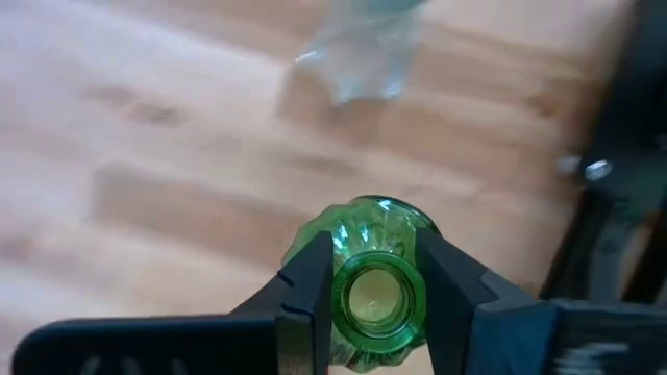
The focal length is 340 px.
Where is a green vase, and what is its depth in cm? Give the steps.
Pixel: (378, 288)
Endpoints: (341, 205), (410, 351)
Apparent size = √((410 - 341)² + (351 - 205)²) = 161 px
True size ≈ 4.5 cm
Distance = focal length × true size / apparent size = 340 × 4.5 / 161 = 9.5 cm
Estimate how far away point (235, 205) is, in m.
0.22
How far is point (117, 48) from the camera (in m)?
0.21
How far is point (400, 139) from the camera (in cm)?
21.3
